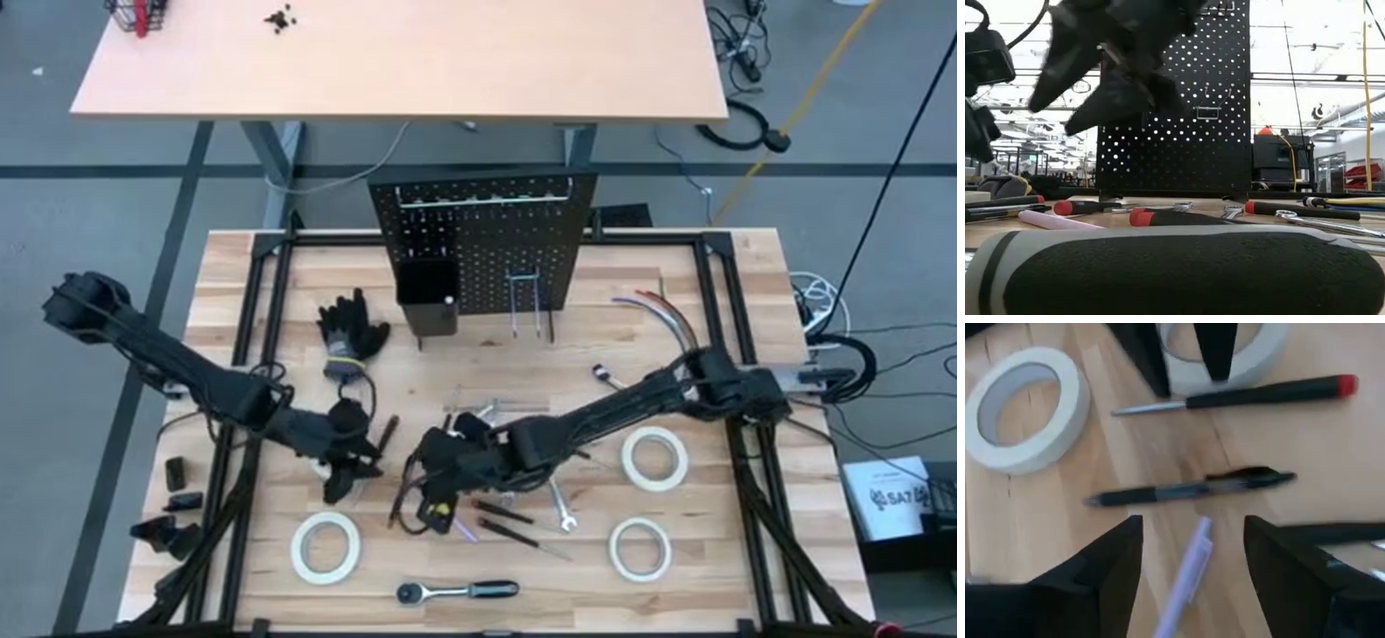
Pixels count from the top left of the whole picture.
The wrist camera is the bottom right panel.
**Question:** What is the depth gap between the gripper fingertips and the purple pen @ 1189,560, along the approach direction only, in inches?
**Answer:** 2.2 in.

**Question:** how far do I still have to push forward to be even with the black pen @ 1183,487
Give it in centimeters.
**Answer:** 8.6 cm.

